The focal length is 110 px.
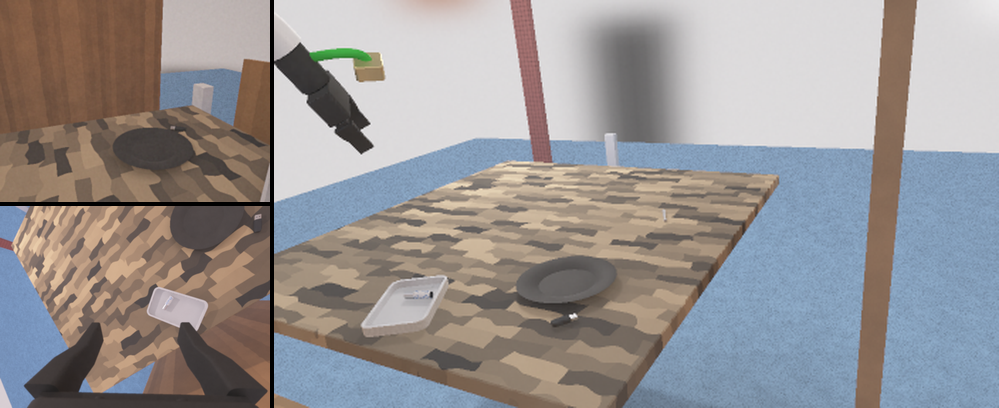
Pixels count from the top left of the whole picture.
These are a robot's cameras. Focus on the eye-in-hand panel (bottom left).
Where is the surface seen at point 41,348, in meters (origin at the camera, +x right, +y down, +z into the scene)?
(-1.699, 0.759, 2.045)

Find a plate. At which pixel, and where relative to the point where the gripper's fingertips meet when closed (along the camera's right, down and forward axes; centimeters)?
[203, 224], offset (20.1, -26.9, 23.0)

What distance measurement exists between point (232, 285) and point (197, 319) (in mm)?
134

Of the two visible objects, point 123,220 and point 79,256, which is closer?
point 123,220

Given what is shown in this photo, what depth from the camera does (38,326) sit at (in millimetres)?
2051

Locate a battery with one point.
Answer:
(168, 303)

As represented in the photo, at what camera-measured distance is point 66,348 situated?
181.0cm

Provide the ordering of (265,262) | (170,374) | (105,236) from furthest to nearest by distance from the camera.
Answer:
(170,374), (105,236), (265,262)

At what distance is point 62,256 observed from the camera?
0.560 meters

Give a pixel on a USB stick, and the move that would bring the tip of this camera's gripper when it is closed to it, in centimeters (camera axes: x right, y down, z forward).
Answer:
(257, 223), offset (31.0, -23.7, 18.3)

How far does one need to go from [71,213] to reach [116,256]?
334mm

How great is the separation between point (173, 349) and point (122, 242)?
1.451 ft

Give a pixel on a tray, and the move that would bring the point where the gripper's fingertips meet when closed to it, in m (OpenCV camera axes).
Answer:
(176, 308), offset (0.136, -0.020, 0.271)

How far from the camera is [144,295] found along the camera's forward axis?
417mm

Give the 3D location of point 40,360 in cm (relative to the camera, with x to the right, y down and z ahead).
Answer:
(-175.1, 99.9, 207.9)

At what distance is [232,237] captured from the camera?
314mm

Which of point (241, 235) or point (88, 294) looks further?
point (88, 294)

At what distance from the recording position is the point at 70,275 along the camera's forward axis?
549 millimetres

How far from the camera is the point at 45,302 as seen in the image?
2.062 feet

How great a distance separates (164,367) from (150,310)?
719mm

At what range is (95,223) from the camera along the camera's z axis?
18.84 inches
